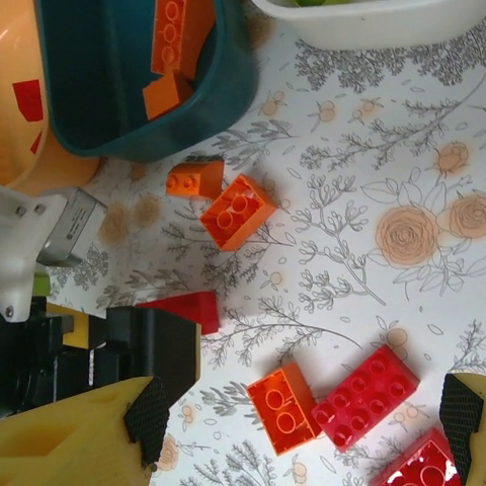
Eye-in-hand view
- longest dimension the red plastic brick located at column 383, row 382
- I'd say 6.5 centimetres.
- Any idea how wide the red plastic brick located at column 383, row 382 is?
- About 3.0 centimetres.
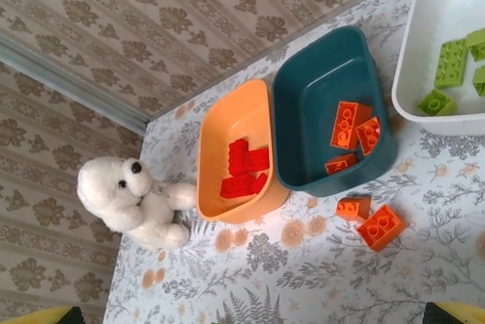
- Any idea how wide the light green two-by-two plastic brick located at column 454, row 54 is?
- About 3.2 centimetres.
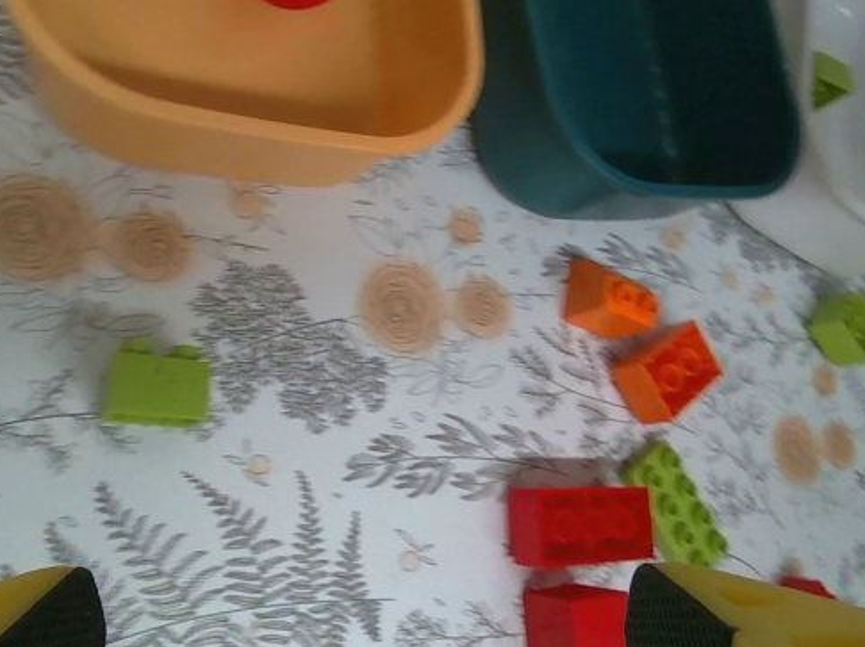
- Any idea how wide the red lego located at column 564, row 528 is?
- About 3.1 centimetres.
